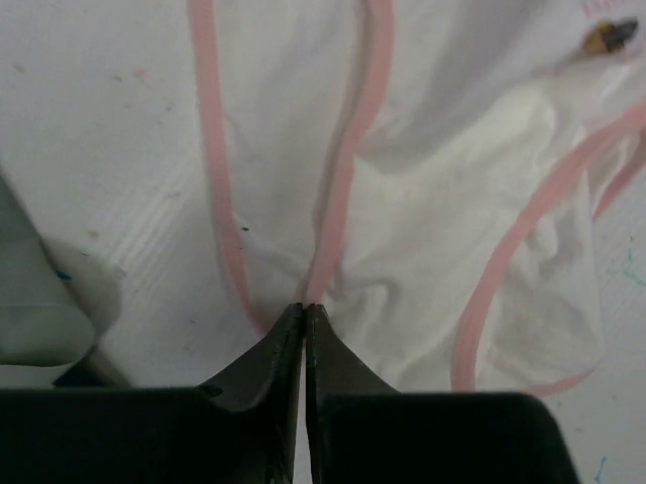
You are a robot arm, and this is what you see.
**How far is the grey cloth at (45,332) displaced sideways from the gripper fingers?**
Probably 0.082 m to the left.

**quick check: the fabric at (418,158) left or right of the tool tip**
Right, as far as I can tell.

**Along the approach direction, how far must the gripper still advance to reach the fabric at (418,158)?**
Roughly 0.044 m ahead of the tips.

